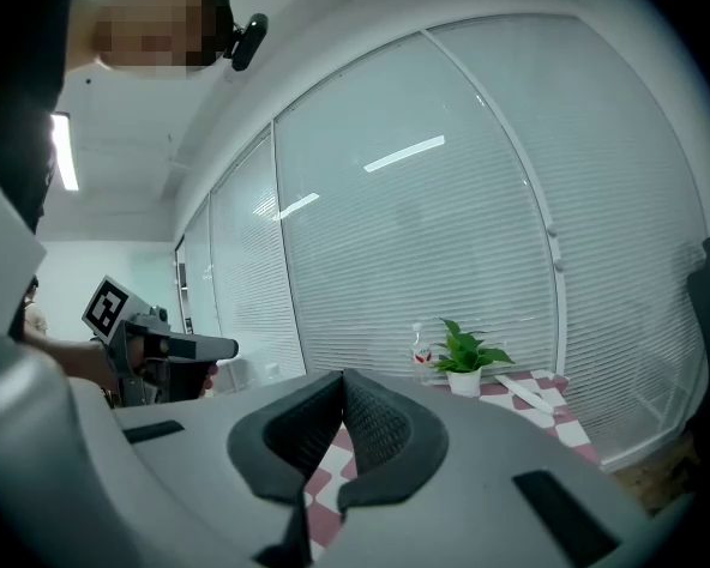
**Does the camera see pixel (504, 194) from a shorter distance than pixel (222, 165)? Write 1 for yes and 0 for no.**
1

**Which is more close to camera, pixel (301, 197) or pixel (192, 252)?**
Pixel (301, 197).

**In this image, is pixel (384, 198) over 1 metre away from the camera? Write 1 for yes and 0 for no.**
0

**For this photo, is pixel (360, 182) or pixel (205, 194) closer to the camera?**
Pixel (360, 182).

**What's the straight distance from pixel (384, 198) over to pixel (192, 252)? In metres, please.**
2.477 metres.

